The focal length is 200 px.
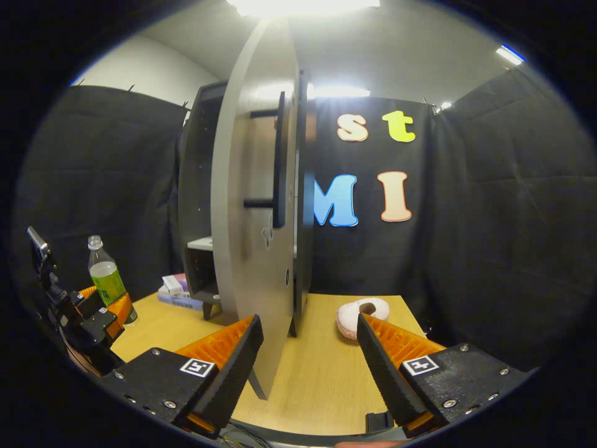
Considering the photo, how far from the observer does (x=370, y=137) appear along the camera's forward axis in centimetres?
94.5

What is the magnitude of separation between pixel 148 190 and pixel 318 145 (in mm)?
957

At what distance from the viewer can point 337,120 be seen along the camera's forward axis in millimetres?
989

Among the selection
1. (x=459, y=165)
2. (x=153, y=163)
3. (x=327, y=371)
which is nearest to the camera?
(x=327, y=371)

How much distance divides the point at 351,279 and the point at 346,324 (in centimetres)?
41.1

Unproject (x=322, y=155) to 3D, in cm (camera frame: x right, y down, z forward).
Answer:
(12.1, -40.2, 97.1)

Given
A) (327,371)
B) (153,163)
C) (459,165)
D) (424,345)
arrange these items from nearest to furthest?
1. (424,345)
2. (327,371)
3. (459,165)
4. (153,163)

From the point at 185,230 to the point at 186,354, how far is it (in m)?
0.497

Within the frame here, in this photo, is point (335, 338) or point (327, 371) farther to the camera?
point (335, 338)

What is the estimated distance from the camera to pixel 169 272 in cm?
91.7

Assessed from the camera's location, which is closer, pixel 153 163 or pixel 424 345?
pixel 424 345

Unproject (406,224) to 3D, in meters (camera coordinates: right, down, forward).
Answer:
(0.518, 0.003, 0.855)

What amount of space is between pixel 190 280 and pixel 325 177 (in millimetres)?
774

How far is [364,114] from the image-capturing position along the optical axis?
3.165 ft

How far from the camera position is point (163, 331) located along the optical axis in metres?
0.427

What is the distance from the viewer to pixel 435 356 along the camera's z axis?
5.6 cm

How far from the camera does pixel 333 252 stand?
0.889m

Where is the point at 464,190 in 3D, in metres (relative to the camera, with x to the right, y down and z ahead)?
(0.720, -0.175, 0.628)

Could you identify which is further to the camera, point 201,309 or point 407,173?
point 407,173

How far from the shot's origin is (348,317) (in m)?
0.487

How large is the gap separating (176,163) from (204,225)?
2.300 feet

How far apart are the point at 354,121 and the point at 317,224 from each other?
71.2cm

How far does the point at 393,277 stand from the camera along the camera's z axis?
0.842m
